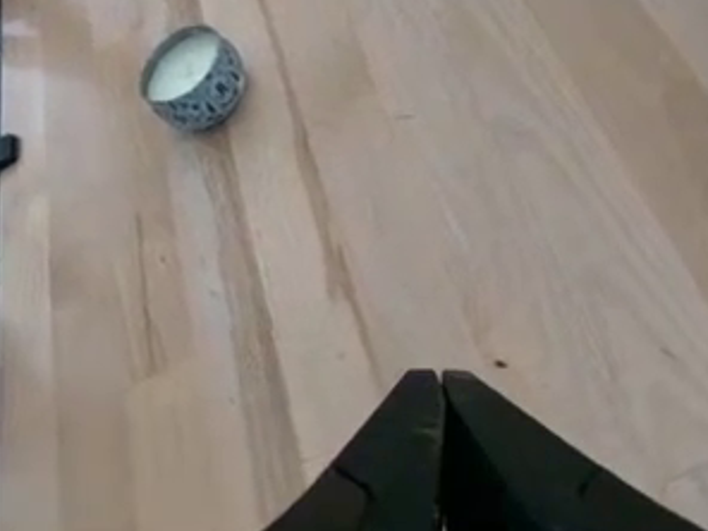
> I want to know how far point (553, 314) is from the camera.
33.5cm.
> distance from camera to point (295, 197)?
42.8cm.
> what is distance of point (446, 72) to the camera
42.2cm.
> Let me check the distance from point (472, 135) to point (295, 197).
10.2cm.
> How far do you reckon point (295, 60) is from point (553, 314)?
24.0cm.
